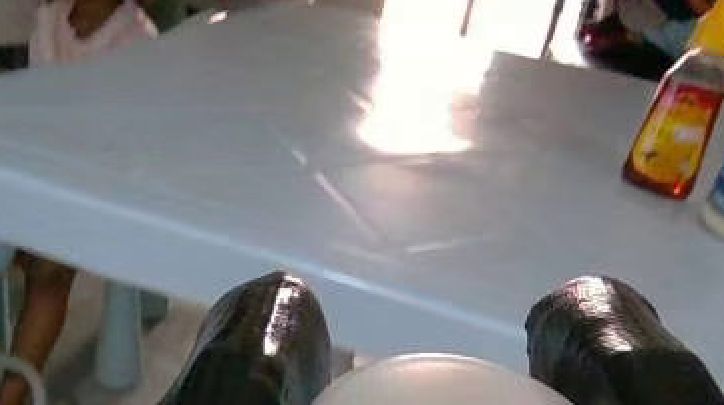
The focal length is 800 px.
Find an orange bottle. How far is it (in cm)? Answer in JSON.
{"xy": [667, 149], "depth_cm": 57.0}
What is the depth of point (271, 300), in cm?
8.7
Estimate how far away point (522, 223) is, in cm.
48.0
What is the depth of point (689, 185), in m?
0.578
